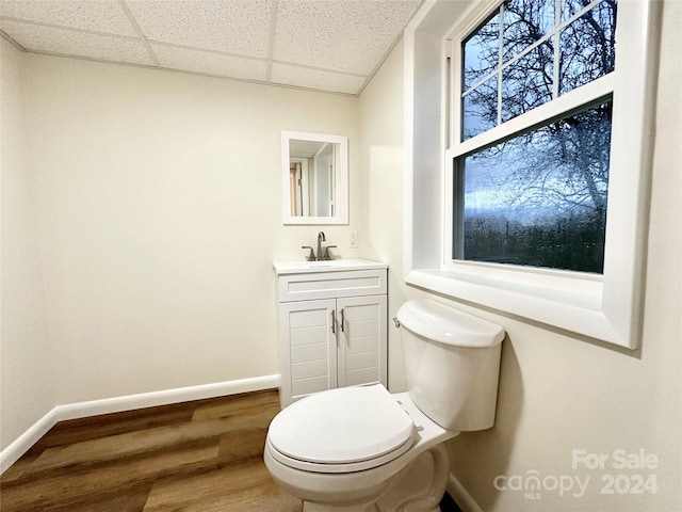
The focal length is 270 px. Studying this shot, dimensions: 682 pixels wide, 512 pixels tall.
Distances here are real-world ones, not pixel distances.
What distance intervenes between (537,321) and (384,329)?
1064 mm

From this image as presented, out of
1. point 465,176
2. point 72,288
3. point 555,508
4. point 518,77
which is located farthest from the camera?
point 72,288

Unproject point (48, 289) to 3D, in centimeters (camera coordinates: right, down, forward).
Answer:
(-174, 20, 162)

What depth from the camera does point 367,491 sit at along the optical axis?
797 millimetres

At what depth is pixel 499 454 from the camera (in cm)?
94

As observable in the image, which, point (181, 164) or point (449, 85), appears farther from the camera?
point (181, 164)

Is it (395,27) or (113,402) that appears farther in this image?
(113,402)

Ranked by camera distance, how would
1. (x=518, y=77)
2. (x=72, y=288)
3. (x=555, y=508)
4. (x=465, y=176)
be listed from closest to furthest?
(x=555, y=508), (x=518, y=77), (x=465, y=176), (x=72, y=288)

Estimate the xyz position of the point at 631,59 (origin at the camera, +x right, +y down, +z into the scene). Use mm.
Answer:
(603, -408, 565)

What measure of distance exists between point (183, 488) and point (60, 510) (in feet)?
1.50

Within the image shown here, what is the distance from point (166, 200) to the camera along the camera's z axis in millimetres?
1770

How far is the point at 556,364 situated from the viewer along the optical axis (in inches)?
29.6

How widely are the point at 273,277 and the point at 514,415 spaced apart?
1566 millimetres

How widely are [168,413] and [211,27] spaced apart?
221 centimetres

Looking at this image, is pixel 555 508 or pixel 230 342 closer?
pixel 555 508

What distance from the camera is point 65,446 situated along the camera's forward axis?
1445mm

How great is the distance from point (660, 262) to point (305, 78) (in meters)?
1.98

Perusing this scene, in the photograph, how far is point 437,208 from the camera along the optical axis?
1397 mm

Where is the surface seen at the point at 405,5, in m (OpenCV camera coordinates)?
(0.30, -1.16, 1.27)

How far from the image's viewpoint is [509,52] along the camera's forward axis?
107 cm

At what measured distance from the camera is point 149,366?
1788 millimetres

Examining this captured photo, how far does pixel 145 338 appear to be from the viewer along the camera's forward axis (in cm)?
178

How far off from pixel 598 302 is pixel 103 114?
2.49 meters
